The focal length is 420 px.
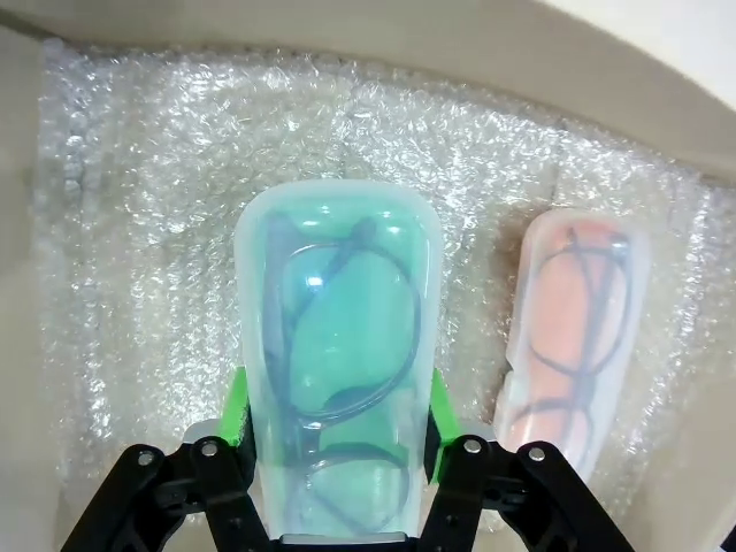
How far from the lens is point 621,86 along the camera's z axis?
0.106m

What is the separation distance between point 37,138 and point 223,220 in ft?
0.291

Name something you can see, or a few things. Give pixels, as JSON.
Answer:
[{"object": "mint green glasses case", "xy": [339, 334]}, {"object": "pink glasses case", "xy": [575, 322]}]

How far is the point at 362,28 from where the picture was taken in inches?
4.26

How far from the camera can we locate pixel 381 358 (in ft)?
0.380

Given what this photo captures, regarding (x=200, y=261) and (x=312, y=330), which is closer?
(x=312, y=330)

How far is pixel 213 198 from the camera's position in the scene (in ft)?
0.516

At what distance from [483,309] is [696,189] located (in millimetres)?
140

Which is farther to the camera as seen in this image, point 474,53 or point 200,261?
point 200,261

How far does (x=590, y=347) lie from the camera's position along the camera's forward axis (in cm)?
16.5

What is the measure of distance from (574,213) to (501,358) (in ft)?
0.247

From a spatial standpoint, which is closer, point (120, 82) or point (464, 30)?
point (464, 30)

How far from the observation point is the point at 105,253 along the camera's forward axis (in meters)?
0.157

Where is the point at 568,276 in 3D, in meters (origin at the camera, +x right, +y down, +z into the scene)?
(0.084, -0.003, 0.161)

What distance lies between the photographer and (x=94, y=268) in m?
0.157

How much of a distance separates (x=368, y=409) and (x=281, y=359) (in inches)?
1.15

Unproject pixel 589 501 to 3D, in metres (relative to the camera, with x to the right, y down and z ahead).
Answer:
(0.051, 0.051, 0.078)

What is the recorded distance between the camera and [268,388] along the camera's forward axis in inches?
4.54
